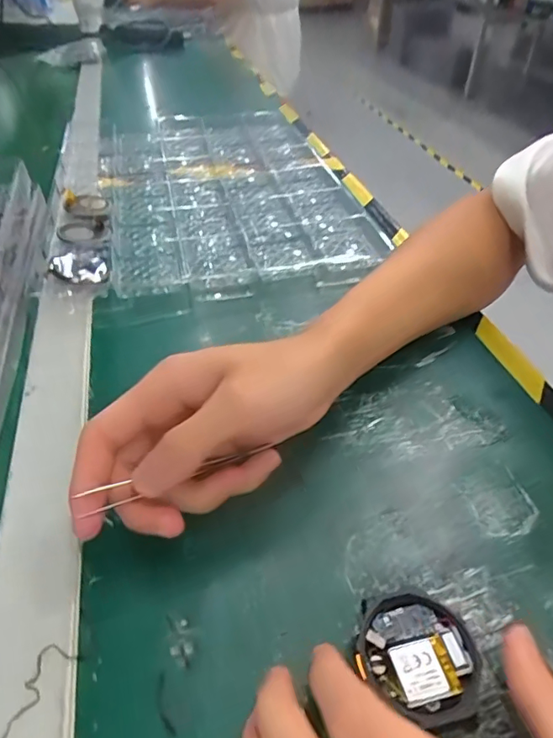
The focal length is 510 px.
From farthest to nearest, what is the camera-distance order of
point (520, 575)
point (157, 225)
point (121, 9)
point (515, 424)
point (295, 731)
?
point (121, 9)
point (157, 225)
point (515, 424)
point (520, 575)
point (295, 731)

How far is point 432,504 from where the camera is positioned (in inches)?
10.68

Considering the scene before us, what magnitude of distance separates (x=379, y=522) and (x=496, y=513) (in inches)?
2.44

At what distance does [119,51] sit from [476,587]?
136.8 centimetres

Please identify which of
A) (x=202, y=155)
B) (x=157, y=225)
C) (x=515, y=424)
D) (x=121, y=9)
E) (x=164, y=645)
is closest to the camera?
(x=164, y=645)

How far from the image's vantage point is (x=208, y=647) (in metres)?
0.218

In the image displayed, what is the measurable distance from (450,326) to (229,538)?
23.2 cm

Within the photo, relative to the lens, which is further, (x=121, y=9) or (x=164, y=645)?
(x=121, y=9)

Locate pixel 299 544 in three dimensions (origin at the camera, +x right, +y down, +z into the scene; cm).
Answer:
(1.1, 8.7, 25.5)

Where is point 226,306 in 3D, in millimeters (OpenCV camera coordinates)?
(-39, -49, 404)

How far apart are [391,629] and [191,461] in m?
0.112

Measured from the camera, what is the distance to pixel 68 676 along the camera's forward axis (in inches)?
8.14

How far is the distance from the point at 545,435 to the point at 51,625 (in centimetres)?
28.6

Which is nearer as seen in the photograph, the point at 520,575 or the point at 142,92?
the point at 520,575

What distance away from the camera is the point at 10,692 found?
0.202 meters

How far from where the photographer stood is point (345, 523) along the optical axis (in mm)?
263

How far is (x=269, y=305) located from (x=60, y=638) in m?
0.265

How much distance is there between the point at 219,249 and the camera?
1.539 feet

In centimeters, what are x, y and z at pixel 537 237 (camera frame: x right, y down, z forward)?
(18.2, -9.2, 35.8)

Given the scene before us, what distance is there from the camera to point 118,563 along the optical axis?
246 mm

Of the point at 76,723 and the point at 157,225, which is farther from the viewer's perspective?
the point at 157,225

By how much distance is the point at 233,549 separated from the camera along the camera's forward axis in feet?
0.822

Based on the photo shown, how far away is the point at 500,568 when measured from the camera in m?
0.246
